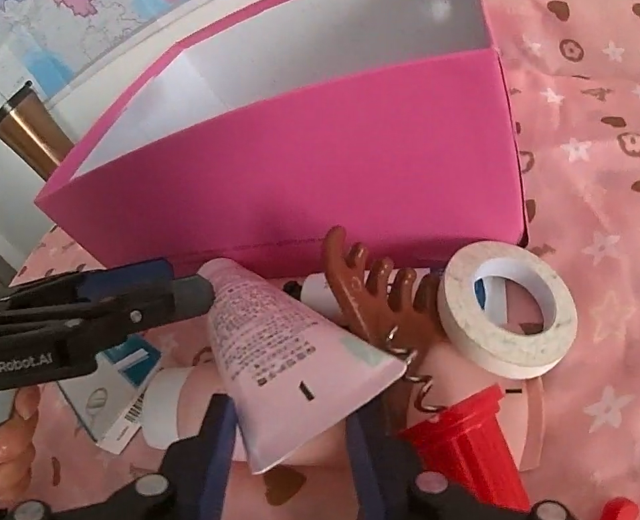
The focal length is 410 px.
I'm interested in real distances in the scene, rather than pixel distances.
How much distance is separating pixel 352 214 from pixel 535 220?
0.315 feet

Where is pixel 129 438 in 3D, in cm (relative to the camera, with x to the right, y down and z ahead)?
(-10.6, 9.8, 19.6)

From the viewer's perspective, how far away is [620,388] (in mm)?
118

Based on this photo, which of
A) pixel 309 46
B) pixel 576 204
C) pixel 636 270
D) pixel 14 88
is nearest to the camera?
pixel 636 270

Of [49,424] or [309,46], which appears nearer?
[49,424]

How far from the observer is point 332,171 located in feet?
0.53

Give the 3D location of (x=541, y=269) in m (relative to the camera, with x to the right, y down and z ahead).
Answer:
(0.092, 0.002, 0.153)

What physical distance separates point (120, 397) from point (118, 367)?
0.074 ft

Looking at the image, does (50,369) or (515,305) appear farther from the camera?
(515,305)

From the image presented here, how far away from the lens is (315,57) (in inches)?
14.23

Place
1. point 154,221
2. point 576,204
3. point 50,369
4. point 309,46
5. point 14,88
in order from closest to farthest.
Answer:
point 50,369
point 576,204
point 154,221
point 309,46
point 14,88

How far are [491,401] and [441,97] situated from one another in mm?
95

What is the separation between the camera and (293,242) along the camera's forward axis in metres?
0.20

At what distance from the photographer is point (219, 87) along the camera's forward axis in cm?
41.2

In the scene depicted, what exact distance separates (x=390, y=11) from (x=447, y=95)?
0.25 meters

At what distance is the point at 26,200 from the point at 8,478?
105.9 cm

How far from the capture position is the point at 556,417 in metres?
0.12

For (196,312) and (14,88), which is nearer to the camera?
(196,312)

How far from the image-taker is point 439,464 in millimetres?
103

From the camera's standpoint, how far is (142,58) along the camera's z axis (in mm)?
458

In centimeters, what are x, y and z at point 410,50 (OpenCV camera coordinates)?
(8.4, -18.9, 33.0)

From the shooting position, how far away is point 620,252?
15.2cm

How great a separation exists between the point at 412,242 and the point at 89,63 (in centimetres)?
55.3
